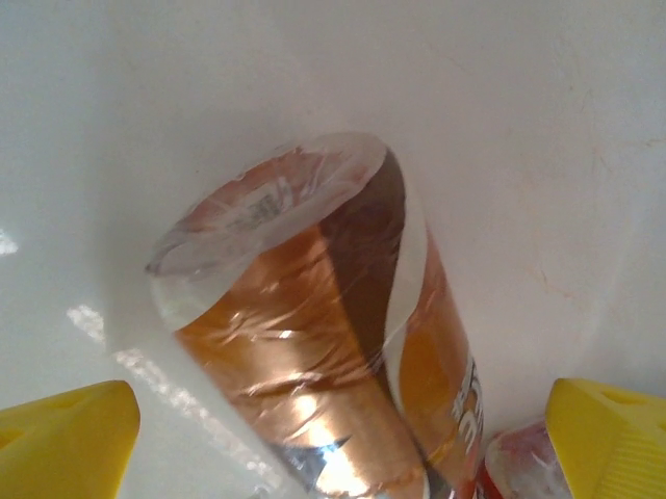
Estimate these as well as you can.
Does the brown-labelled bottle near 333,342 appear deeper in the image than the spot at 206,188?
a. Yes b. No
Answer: b
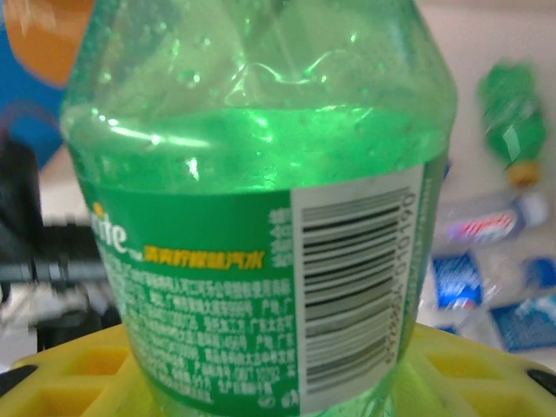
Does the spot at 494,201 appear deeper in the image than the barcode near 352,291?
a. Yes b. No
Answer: a
